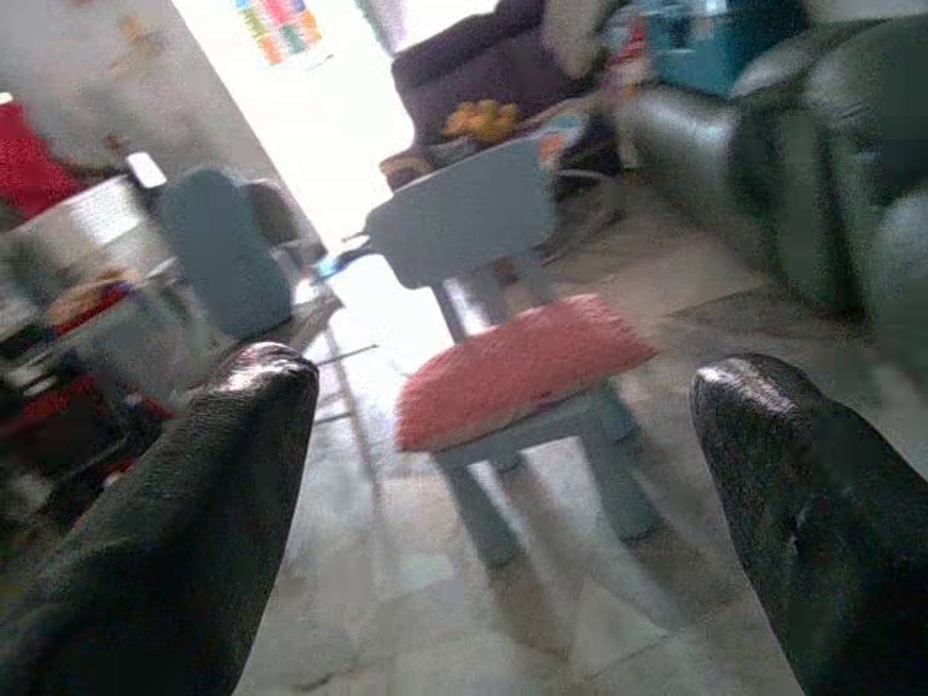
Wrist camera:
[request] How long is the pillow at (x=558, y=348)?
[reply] 39.9 cm
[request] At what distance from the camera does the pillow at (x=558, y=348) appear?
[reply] 92.5 cm
